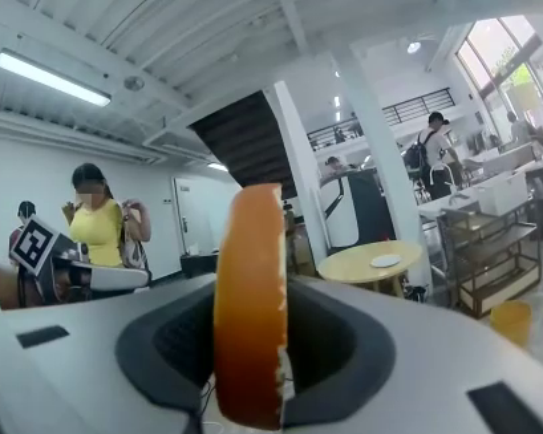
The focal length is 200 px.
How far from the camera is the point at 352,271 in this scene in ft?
3.28

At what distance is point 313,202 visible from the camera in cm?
237.2

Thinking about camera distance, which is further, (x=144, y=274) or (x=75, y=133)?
(x=75, y=133)

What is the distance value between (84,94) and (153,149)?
1.88 meters

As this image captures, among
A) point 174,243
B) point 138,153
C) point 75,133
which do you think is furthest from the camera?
point 174,243

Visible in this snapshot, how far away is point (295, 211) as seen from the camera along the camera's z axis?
289.5 centimetres

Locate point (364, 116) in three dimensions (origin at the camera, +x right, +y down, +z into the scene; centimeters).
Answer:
(88.4, -90.2, 163.1)

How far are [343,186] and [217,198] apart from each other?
383.9 centimetres

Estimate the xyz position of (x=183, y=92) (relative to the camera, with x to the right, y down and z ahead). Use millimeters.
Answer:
(-1140, -1591, 2132)

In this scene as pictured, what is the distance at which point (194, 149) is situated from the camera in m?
3.88

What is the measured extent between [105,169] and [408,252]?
3.90 m

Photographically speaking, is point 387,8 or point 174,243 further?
point 174,243

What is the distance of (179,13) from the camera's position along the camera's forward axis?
105.9 centimetres

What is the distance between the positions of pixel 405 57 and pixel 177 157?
26.204 ft

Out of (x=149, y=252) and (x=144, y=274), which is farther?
(x=149, y=252)

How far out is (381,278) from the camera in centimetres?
84.2

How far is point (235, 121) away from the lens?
2.76 metres

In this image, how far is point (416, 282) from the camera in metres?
1.62

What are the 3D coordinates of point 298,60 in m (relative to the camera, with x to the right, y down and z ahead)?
(0.317, -1.656, 1.743)

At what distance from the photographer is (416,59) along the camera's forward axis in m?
4.97

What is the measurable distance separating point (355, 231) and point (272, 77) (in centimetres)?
198.1

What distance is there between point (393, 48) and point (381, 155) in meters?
6.27

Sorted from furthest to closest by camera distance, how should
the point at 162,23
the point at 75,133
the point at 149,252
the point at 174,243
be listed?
the point at 174,243, the point at 149,252, the point at 75,133, the point at 162,23
